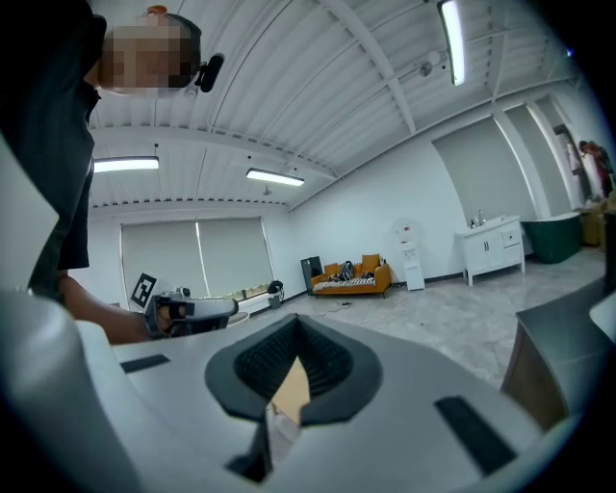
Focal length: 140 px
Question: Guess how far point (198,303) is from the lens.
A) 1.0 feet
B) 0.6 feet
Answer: B) 0.6 feet

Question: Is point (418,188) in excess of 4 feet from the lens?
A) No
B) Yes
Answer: B) Yes

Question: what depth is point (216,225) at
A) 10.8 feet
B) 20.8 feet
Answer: A) 10.8 feet

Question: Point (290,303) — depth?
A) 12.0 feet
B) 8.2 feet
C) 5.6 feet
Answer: A) 12.0 feet

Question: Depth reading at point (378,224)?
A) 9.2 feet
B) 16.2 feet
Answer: A) 9.2 feet

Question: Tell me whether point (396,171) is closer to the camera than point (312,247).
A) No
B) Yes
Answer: B) Yes

